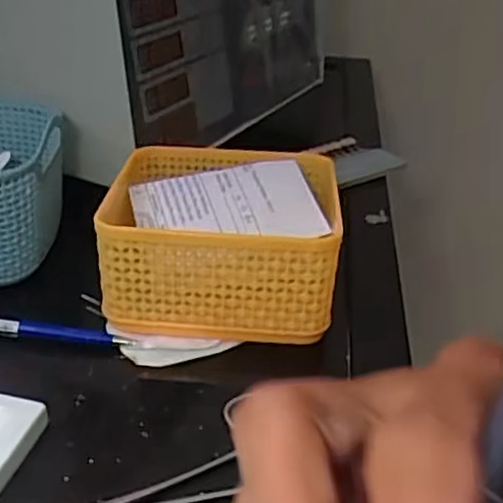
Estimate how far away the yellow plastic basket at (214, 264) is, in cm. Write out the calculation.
Edges: (94, 230), (343, 230)
True span ≈ 15.0 cm
Span in the image = 343 - 94 = 249 px
Focal length ≈ 670 px
Depth = focal length × true span / span in the image = 670 × 15.0 / 249 = 40.4 cm
